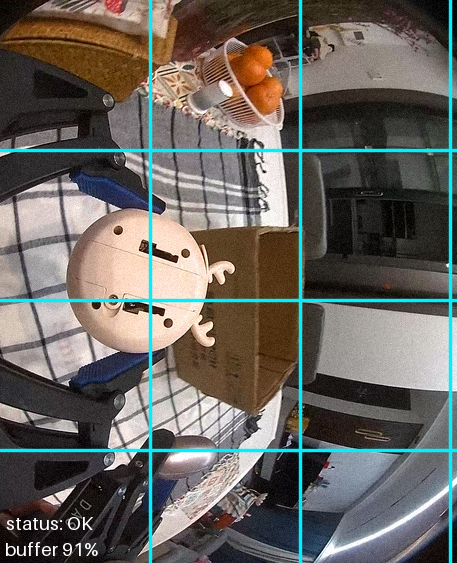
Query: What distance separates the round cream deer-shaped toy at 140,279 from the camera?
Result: About 0.090m
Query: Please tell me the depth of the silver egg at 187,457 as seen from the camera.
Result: About 0.116m
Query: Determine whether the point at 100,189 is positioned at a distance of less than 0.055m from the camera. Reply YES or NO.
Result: NO
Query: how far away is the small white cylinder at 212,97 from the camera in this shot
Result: About 0.270m
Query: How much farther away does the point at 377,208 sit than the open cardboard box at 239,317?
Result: About 2.374m
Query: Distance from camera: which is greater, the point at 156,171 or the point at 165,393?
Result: The point at 165,393
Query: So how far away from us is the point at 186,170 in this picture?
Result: About 0.309m
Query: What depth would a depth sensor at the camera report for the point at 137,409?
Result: About 0.272m
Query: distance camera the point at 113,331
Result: About 0.084m
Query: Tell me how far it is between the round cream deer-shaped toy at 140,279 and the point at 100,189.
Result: About 0.043m
